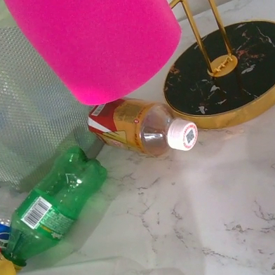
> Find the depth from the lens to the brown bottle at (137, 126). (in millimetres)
285 mm
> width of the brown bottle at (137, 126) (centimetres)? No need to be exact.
5 cm
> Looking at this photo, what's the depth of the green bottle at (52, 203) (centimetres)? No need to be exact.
29 cm
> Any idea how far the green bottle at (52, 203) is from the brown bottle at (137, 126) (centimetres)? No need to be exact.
12 cm
